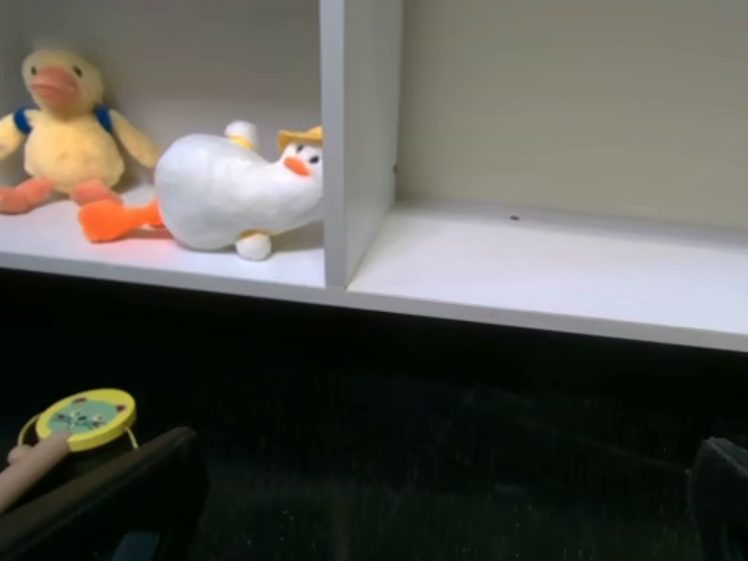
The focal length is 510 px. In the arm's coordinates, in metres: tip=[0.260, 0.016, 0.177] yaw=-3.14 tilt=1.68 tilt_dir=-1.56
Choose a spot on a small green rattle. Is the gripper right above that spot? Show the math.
Small green rattle: at (56, 437)
Where the gripper would land: below the image
Gap right in the image ≈ -0.221 m
Gap up in the image ≈ 0.120 m
Image right, in the arm's axes = (cos(yaw), sin(yaw)) = (cos(-3.14), sin(-3.14)) = (-1.000, -0.002)
Image up, in the arm's axes = (-sin(yaw), cos(yaw)) = (0.002, -1.000)
Move = gap right × image right + gap up × image up = -0.221 × (-1.000, -0.002) + 0.120 × (0.002, -1.000) = (0.221, -0.120) m
Goal = tip + move = (0.260, 0.016) + (0.221, -0.120) = (0.481, -0.104) m
Length of the move = √(0.221² + (-0.120)²) = 0.251 m
Lined up (within 0.02 m)? 0.251 ≥ 0.02, so no
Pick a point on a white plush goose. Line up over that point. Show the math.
White plush goose: at (234, 190)
Where the gripper would land: below the image
Gap right in the image ≈ -0.146 m
Gap up in the image ≈ 0.216 m
Image right, in the arm's axes = (cos(yaw), sin(yaw)) = (cos(-3.14), sin(-3.14)) = (-1.000, -0.002)
Image up, in the arm's axes = (-sin(yaw), cos(yaw)) = (0.002, -1.000)
Move = gap right × image right + gap up × image up = -0.146 × (-1.000, -0.002) + 0.216 × (0.002, -1.000) = (0.146, -0.216) m
Goal = tip + move = (0.260, 0.016) + (0.146, -0.216) = (0.406, -0.200) m
Length of the move = √(0.146² + (-0.216)²) = 0.261 m
Already lined up (within 0.02 m)? 0.261 ≥ 0.02, so no
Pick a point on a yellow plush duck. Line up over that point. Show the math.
Yellow plush duck: at (59, 127)
Where the gripper would land: below the image
Gap right in the image ≈ -0.315 m
Gap up in the image ≈ 0.297 m
Image right, in the arm's axes = (cos(yaw), sin(yaw)) = (cos(-3.14), sin(-3.14)) = (-1.000, -0.002)
Image up, in the arm's axes = (-sin(yaw), cos(yaw)) = (0.002, -1.000)
Move = gap right × image right + gap up × image up = -0.315 × (-1.000, -0.002) + 0.297 × (0.002, -1.000) = (0.316, -0.296) m
Goal = tip + move = (0.260, 0.016) + (0.316, -0.296) = (0.576, -0.280) m
Length of the move = √(0.316² + (-0.296)²) = 0.433 m
Already lined up (within 0.02 m)? 0.433 ≥ 0.02, so no
